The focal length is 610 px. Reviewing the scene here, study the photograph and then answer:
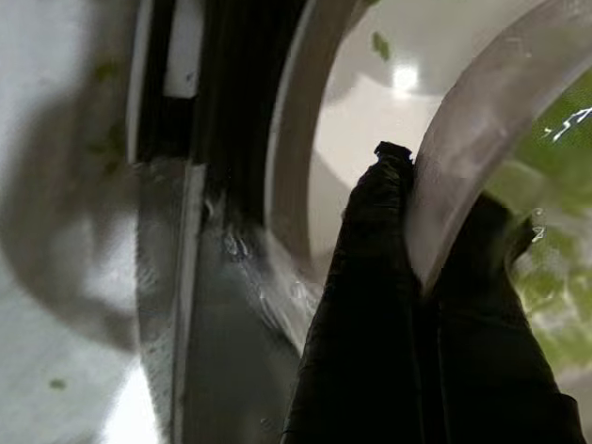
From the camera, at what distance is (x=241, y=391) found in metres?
0.183

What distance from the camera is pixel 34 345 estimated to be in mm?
326

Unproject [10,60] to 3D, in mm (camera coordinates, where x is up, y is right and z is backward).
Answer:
(67, -118, -266)

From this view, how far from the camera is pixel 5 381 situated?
1.074 ft

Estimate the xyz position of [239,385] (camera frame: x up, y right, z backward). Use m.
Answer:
(-0.048, -0.016, -0.182)

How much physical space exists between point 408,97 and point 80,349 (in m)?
0.216

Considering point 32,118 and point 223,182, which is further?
point 32,118

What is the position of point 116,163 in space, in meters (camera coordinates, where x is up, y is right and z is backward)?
(0.028, -0.085, -0.303)

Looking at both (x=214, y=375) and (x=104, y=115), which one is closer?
(x=214, y=375)

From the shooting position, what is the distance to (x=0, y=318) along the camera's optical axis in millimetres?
312

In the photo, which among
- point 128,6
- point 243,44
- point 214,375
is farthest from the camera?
point 128,6

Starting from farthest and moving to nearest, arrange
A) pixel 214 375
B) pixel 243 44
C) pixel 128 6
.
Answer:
pixel 128 6
pixel 214 375
pixel 243 44

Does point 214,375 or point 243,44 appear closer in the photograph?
point 243,44

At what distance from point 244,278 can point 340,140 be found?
132 mm

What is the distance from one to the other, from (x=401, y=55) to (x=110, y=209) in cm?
15.9

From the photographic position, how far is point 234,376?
180mm

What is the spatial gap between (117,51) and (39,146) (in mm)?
55

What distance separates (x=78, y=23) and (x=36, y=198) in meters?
0.082

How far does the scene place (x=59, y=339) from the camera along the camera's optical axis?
33.0 cm

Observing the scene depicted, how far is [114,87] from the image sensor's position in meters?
0.287

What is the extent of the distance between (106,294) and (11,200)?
0.226 feet

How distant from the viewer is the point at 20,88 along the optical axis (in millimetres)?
272

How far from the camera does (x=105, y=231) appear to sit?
0.316 meters
